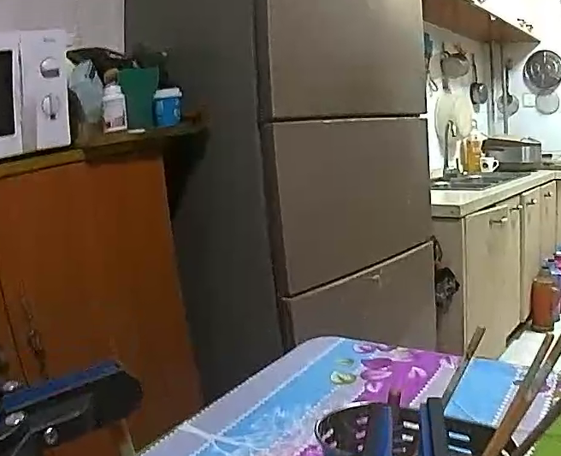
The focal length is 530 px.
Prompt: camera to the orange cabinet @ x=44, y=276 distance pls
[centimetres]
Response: 92.1

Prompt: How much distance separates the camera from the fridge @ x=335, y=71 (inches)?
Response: 42.9

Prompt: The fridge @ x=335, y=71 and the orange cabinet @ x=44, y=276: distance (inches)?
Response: 28.1

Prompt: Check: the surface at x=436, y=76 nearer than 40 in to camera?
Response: No.

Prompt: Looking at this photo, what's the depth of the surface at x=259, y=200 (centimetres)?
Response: 105.6

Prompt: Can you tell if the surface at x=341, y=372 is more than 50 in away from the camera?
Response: No.

